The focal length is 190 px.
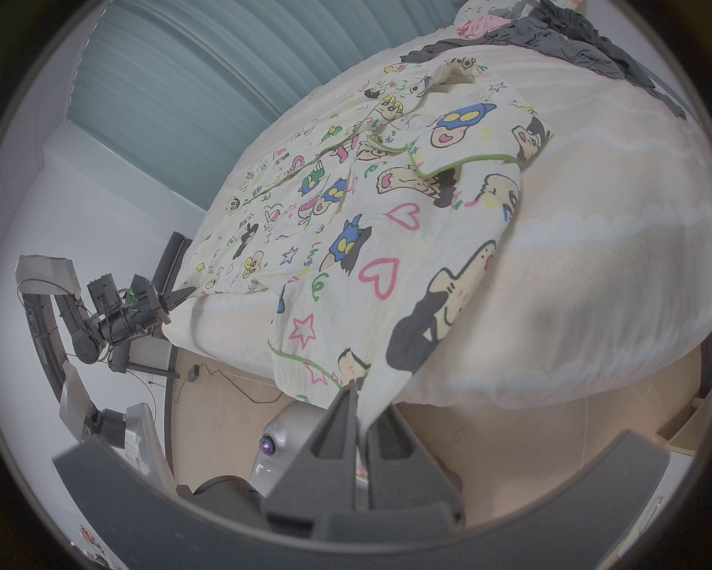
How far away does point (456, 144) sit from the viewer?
0.341ft

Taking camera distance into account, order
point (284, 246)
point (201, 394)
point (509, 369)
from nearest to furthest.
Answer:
point (509, 369)
point (284, 246)
point (201, 394)

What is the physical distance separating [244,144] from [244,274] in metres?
1.883

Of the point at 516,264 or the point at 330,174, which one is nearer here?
the point at 516,264

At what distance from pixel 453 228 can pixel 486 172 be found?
0.186 feet

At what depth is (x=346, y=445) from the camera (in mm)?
64

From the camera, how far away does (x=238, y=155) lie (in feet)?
4.709

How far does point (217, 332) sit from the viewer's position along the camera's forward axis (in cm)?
25.0

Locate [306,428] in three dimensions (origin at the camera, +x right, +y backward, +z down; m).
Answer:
(-0.093, -0.303, 0.266)

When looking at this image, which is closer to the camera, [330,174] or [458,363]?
[458,363]

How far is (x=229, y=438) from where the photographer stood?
73.6 centimetres

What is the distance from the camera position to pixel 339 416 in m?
0.079

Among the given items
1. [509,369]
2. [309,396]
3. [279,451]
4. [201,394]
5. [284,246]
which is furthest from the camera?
[201,394]

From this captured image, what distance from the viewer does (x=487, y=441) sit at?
31.4 centimetres

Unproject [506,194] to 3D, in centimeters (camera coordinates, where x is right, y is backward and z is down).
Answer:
(10.0, -9.9, -6.0)

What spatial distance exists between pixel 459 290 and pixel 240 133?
2050mm

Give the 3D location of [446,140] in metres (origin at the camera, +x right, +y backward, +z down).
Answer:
(0.066, -0.110, -0.105)

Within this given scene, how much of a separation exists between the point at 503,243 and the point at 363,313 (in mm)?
98

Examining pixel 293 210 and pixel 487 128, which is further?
pixel 293 210

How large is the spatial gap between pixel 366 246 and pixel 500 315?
85mm

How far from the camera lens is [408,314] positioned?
99mm

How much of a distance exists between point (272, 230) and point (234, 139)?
74.54 inches

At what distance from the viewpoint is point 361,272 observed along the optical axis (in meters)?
0.126
